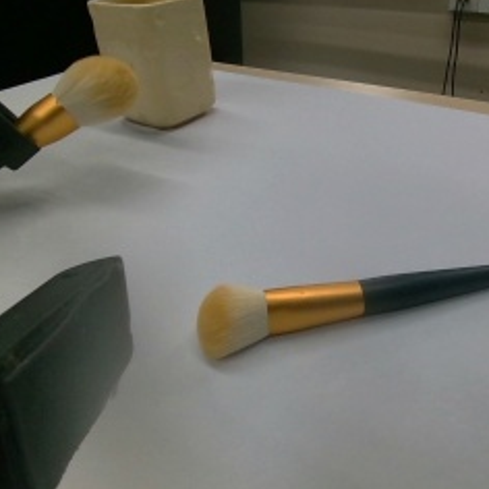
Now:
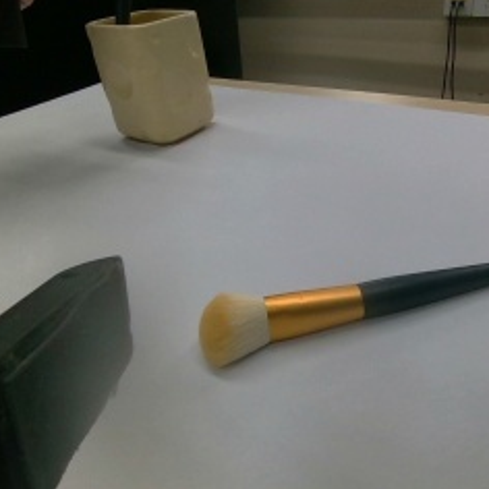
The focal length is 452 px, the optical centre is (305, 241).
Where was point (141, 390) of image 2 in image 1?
[137, 379]
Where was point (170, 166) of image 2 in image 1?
[170, 152]
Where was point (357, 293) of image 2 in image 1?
[358, 289]
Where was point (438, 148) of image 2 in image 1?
[441, 145]
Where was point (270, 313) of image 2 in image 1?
[270, 307]
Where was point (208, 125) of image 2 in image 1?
[209, 111]
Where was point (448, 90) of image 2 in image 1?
[449, 86]
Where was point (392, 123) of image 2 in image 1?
[395, 118]
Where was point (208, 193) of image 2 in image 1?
[207, 181]
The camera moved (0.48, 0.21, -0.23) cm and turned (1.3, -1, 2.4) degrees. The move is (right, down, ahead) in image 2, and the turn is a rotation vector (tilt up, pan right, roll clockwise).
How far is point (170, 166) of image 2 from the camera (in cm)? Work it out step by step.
Match in image 1: (170, 152)
Lens distortion: small
Without the rotation = (170, 152) rotated by (-1.3, 1, -2.4) degrees = (176, 169)
Disparity in x = 176 - 170 = 6 px, too small to triangulate
Depth by eye ~ 39.4 cm
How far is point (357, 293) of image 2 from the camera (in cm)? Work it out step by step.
Match in image 1: (358, 289)
Lens distortion: small
Without the rotation = (358, 289) rotated by (-1.3, 1, -2.4) degrees = (368, 297)
Disparity in x = 368 - 357 = 11 px
Pixels from centre = 368 - 305 = 63 px
Depth = (focal length * move right - pixels from centre * move ahead) / disparity = (452 * 0.48 - 63 * (-0.23)) / 11 = (216.96 - (-14.49)) / 11 = 231.45 / 11 = 21.0 cm
